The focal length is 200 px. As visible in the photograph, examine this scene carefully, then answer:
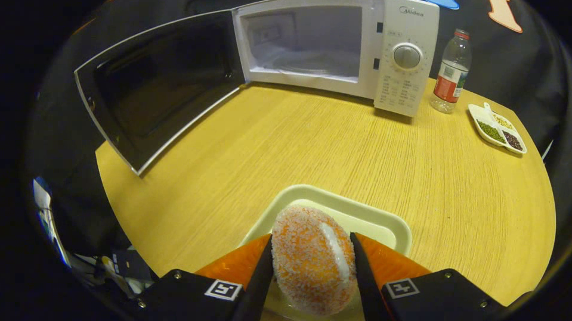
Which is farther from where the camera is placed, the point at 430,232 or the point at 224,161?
the point at 224,161

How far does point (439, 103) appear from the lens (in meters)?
0.283

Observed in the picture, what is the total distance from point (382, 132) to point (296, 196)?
0.181m

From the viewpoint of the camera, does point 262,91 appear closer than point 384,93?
No

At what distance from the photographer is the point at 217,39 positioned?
297 mm

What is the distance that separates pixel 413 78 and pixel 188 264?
16.00 inches

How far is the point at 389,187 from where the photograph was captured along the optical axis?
19.8 centimetres

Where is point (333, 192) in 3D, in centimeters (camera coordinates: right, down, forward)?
(5.3, 4.1, 20.8)

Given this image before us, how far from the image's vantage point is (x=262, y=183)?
0.761 ft

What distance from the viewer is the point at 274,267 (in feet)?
0.351

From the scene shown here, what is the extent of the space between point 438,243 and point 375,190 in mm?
105

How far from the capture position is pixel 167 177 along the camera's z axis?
10.30 inches

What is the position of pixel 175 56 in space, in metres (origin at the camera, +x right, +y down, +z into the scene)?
(-0.205, -0.204, 0.247)

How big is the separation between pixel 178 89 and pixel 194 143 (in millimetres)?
120

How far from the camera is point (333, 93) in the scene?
0.369 meters

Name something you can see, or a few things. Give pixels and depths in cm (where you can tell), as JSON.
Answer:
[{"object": "pale wooden tabletop", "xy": [346, 148], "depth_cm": 25.4}, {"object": "cream rectangular tray", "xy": [370, 217], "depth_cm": 17.2}, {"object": "white band", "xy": [338, 252]}, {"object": "white microwave oven", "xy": [340, 47], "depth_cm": 38.6}, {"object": "red label", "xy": [446, 90], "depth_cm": 25.0}]

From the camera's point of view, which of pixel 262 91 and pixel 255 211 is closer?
pixel 255 211

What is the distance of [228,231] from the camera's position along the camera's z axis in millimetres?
191
